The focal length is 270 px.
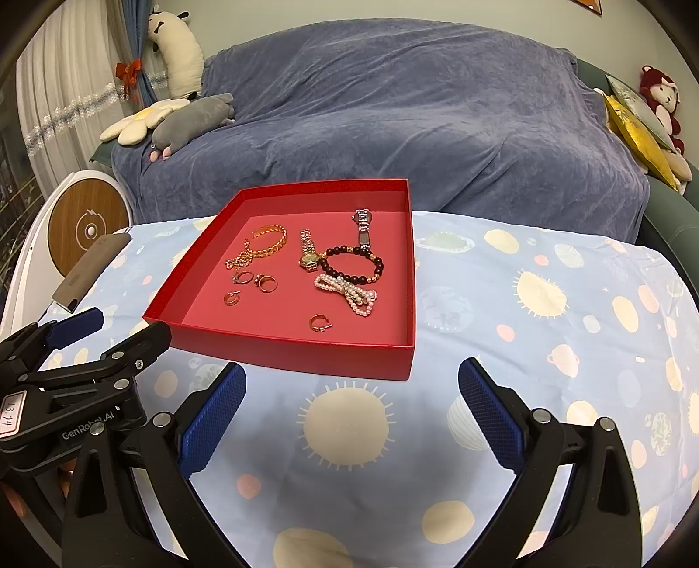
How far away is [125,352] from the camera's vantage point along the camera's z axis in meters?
0.10

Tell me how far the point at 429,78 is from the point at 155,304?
3.772 feet

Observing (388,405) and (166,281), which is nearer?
(388,405)

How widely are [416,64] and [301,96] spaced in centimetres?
51.2

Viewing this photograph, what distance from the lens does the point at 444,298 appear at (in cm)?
24.2

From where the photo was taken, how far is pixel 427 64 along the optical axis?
794 mm

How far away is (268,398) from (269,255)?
0.18 m

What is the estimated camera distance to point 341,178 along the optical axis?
74.0cm

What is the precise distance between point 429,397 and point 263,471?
134 mm

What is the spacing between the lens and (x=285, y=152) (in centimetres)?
73.6

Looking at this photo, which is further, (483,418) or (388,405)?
(388,405)

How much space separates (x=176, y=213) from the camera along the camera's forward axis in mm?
911

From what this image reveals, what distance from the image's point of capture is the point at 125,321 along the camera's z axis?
258 mm

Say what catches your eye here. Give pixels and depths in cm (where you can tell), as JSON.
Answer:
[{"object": "pearl bracelet", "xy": [347, 293]}, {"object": "gold watch", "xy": [308, 254], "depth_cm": 30.5}, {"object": "brown card sleeve", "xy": [90, 271]}, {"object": "dark bead bracelet", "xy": [354, 264]}, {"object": "shallow red box", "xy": [297, 345], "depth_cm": 17.2}, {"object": "gold bangle", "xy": [269, 240]}]

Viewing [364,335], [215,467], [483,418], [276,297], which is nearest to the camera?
[483,418]

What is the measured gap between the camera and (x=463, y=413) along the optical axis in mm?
168

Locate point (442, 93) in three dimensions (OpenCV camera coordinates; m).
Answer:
(0.366, -0.747, 0.818)

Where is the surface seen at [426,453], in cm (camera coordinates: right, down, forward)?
(5.2, 11.6, 15.2)
